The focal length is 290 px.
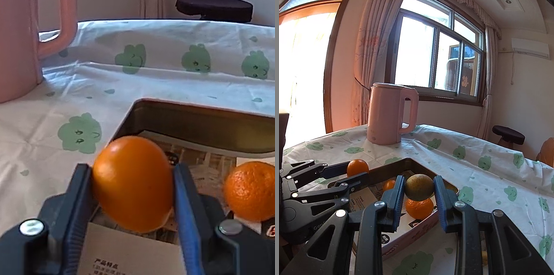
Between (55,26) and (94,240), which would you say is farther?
(55,26)

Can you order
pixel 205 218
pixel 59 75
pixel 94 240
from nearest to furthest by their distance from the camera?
pixel 205 218, pixel 94 240, pixel 59 75

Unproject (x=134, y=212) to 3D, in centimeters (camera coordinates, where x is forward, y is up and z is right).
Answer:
(11.0, -2.9, -0.1)

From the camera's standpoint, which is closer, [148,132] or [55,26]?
[148,132]

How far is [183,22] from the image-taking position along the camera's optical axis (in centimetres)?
44.0

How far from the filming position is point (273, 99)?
1.153ft

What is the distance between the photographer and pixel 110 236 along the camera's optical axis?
19.1cm

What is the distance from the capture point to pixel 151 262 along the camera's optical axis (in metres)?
0.17

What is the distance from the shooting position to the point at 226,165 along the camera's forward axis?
0.825ft

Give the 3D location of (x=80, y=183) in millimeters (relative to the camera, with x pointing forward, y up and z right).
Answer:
(105, -17, -21)

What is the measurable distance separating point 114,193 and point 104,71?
31.1 centimetres

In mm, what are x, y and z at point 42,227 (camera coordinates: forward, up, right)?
(80, -27, -28)

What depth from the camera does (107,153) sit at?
0.12m

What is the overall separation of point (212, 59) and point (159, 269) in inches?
12.82

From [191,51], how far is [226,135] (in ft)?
0.66

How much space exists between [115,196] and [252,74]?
0.37 metres

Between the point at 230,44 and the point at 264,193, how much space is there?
30.0 centimetres

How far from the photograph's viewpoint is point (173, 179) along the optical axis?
0.12m

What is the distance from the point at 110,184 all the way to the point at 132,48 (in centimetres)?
34.3

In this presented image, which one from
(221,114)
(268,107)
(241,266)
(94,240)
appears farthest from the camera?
(268,107)

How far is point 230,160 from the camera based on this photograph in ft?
0.84

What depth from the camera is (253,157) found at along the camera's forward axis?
0.26m

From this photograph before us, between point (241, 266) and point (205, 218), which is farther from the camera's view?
point (205, 218)
